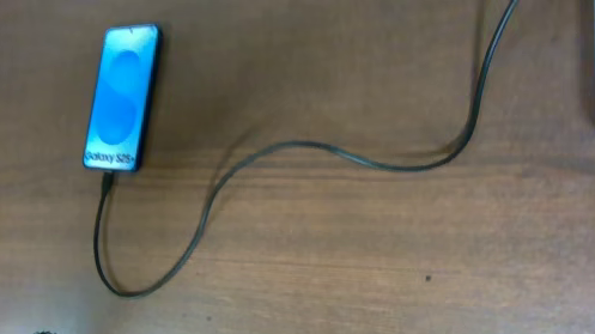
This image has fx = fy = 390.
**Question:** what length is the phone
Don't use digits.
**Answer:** Sixteen centimetres.

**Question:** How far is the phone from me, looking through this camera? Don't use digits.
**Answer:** Forty-two centimetres.

